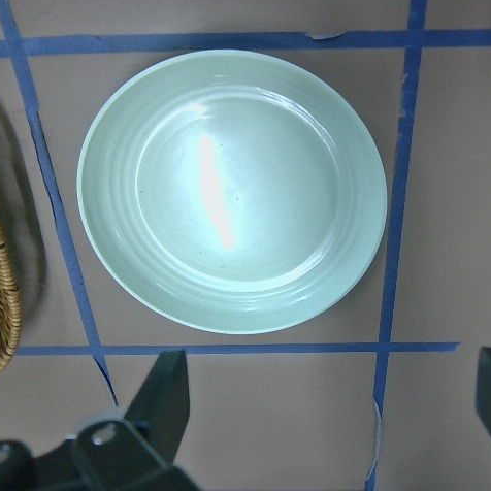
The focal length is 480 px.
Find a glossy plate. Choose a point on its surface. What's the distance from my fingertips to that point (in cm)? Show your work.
Where the fingertips would meet: pixel (331, 359), depth ≈ 15.9 cm
Glossy plate: pixel (232, 192), depth ≈ 32.2 cm
Ahead = object depth - fingertip depth = 32.2 - 15.9 = 16.3 cm
Right of the fingertips ≈ -5.4 cm
Down from the fingertips ≈ -7.2 cm
Straight-line distance = sqrt(ahead^2 + right^2 + down^2) = sqrt(16.3^2 + (-5.4)^2 + (-7.2)^2) = 18.6 cm
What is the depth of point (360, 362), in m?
0.403
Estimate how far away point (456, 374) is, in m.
0.410
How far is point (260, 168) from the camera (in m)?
0.315
